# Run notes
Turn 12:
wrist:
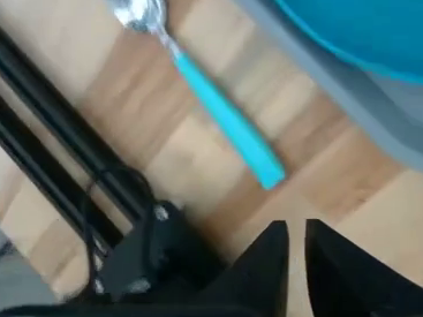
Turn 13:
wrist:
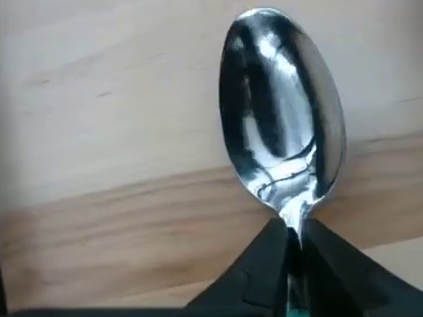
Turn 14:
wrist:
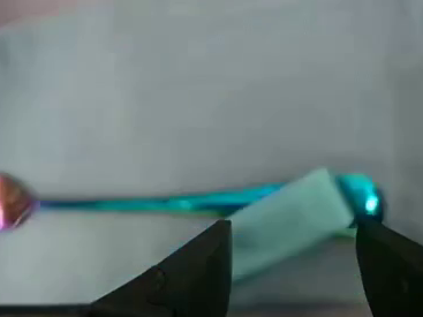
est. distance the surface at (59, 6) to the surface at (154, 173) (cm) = 8
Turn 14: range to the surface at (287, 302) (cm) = 12
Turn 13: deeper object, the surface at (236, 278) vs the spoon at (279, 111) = spoon at (279, 111)
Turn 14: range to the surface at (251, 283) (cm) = 12
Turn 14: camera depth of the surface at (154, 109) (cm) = 14
